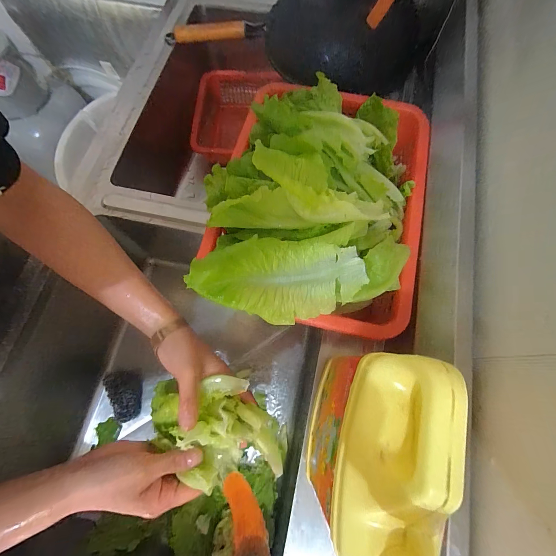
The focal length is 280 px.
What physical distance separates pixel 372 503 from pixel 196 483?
6.99 inches

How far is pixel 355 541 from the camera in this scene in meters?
0.174

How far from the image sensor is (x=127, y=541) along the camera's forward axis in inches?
17.82

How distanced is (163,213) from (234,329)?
29.0 centimetres

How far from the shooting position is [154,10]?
0.694m

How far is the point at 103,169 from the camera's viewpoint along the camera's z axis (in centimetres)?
48.4

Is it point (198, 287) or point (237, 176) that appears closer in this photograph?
point (198, 287)

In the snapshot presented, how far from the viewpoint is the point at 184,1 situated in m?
0.643

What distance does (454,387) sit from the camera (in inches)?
6.44

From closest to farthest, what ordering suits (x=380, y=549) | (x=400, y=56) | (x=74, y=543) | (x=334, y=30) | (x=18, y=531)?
(x=380, y=549) < (x=18, y=531) < (x=74, y=543) < (x=334, y=30) < (x=400, y=56)

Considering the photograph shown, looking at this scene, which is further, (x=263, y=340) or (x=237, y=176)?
(x=263, y=340)

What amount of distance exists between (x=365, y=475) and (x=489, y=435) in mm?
134

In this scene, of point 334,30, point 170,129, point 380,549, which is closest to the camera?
point 380,549

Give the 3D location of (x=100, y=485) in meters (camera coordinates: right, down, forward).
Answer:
(-0.167, 0.195, 0.260)

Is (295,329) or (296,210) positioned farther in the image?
(295,329)

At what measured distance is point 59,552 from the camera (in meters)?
0.420

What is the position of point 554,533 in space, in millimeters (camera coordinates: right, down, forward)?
(171, 158, 171)

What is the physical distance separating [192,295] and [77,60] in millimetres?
882

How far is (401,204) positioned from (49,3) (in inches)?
41.31

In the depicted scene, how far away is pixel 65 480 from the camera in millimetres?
260

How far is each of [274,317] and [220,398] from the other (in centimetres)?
11.1

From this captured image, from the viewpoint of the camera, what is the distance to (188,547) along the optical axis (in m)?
0.439

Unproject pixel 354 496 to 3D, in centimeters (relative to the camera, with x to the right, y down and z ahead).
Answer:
(5.1, 14.7, 18.6)
